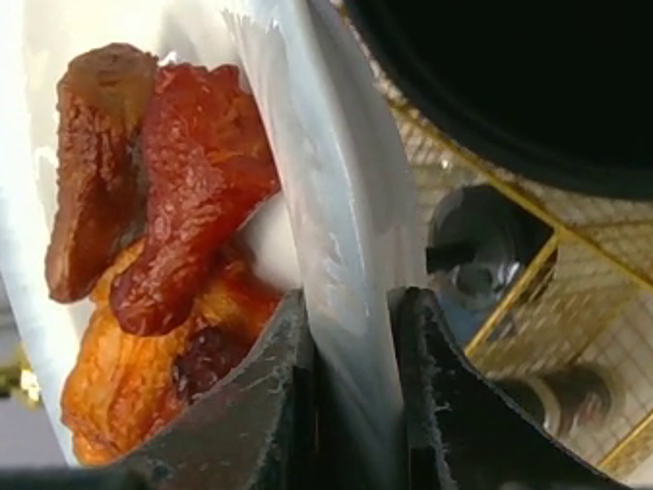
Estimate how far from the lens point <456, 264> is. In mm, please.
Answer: ~384 millimeters
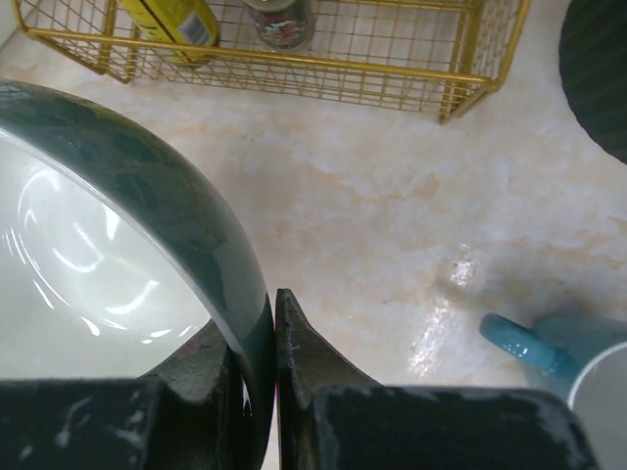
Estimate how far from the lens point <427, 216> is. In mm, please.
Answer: ~325 millimeters
